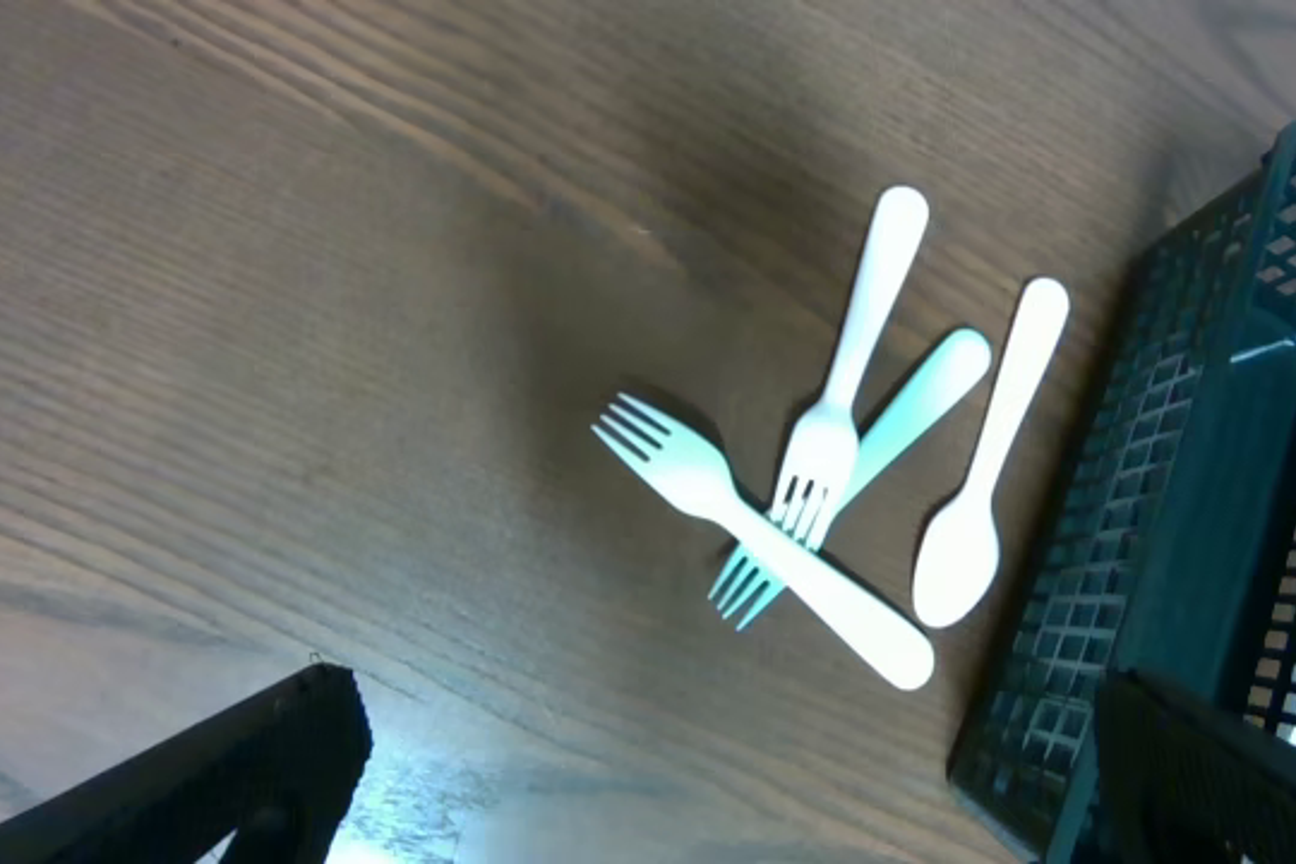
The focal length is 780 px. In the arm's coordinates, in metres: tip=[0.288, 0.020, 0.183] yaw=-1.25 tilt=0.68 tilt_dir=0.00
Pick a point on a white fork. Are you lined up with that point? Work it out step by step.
White fork: pixel (824, 440)
Where the gripper would land if lowered straight down: (584, 620)
Gap right in the image ≈ 0.087 m
Gap up in the image ≈ 0.067 m
Image right, in the arm's axes = (cos(yaw), sin(yaw)) = (cos(-1.25), sin(-1.25)) = (0.315, -0.949)
Image up, in the arm's axes = (-sin(yaw), cos(yaw)) = (0.949, 0.315)
Move = gap right · image right + gap up · image up = 0.087 · (0.315, -0.949) + 0.067 · (0.949, 0.315) = (0.091, -0.061) m
New position = tip + move = (0.288, 0.020) + (0.091, -0.061) = (0.379, -0.041) m
Distance to move = √(0.091² + (-0.061)²) = 0.110 m
Lined up (within 0.02 m)? 0.110 ≥ 0.02, so no
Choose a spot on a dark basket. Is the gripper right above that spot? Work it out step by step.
Dark basket: pixel (1251, 565)
Where the gripper would land if lowered straight down: (584, 620)
Gap right in the image ≈ 0.288 m
Gap up in the image ≈ 0.022 m
Image right, in the arm's axes = (cos(yaw), sin(yaw)) = (cos(-1.25), sin(-1.25)) = (0.315, -0.949)
Image up, in the arm's axes = (-sin(yaw), cos(yaw)) = (0.949, 0.315)
Move = gap right · image right + gap up · image up = 0.288 · (0.315, -0.949) + 0.022 · (0.949, 0.315) = (0.112, -0.266) m
New position = tip + move = (0.288, 0.020) + (0.112, -0.266) = (0.400, -0.246) m
Distance to move = √(0.112² + (-0.266)²) = 0.289 m
Lined up (within 0.02 m)? 0.289 ≥ 0.02, so no
